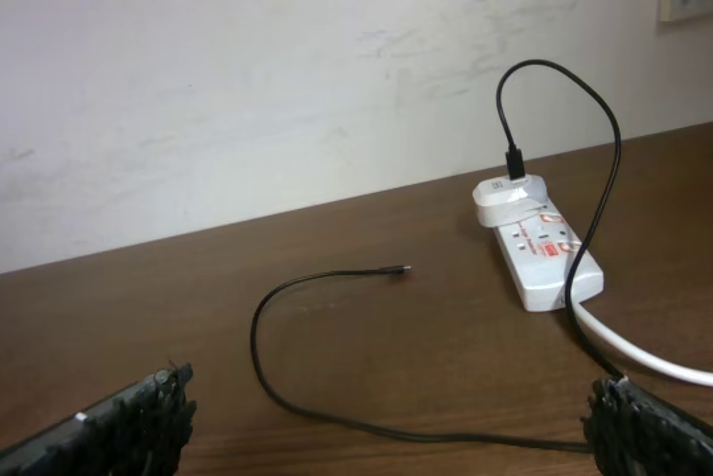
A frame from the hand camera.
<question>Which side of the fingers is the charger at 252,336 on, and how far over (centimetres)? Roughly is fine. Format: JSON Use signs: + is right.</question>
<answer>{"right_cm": -13}</answer>
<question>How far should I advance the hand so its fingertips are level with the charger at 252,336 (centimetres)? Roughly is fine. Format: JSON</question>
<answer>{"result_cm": 25}</answer>
